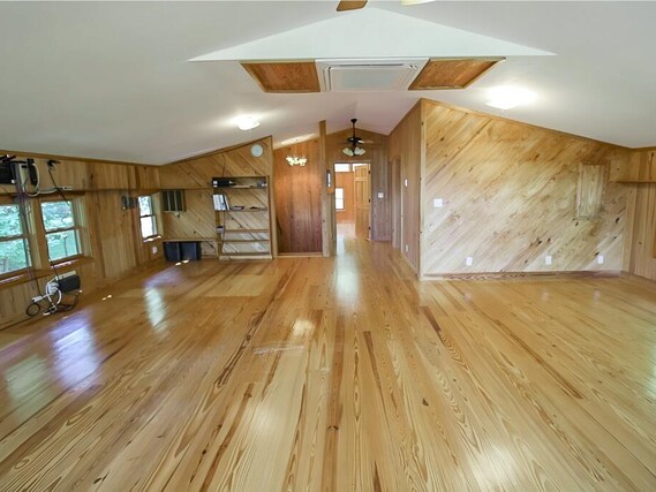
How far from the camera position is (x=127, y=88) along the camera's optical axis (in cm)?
303

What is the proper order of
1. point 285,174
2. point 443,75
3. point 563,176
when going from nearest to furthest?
point 443,75 < point 563,176 < point 285,174

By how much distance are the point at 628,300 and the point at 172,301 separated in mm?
5749

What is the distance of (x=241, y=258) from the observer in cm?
738

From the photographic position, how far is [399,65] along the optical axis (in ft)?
10.4

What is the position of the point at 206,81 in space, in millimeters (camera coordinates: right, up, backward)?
(-1143, 1566, -3360)

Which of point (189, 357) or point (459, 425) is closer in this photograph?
point (459, 425)

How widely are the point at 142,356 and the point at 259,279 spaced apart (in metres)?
2.65

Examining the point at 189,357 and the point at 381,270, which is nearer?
the point at 189,357

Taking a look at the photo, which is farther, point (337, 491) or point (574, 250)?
point (574, 250)

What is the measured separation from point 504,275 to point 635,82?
124 inches

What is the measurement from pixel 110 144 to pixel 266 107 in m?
2.03

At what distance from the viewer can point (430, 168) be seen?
5.17 metres

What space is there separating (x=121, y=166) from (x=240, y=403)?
5.05 metres

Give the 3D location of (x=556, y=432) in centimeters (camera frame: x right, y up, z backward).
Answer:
(133, -109, -197)

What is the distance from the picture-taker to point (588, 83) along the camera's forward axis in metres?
3.11

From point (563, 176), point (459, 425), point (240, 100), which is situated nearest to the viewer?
point (459, 425)

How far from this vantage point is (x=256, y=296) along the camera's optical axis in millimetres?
4709

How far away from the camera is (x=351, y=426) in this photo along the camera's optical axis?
209cm

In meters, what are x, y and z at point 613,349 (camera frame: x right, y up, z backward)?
(2.49, -0.90, -2.91)

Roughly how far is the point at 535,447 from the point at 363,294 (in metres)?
2.88

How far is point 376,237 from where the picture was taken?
949 cm

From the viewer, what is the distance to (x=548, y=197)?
16.9 feet
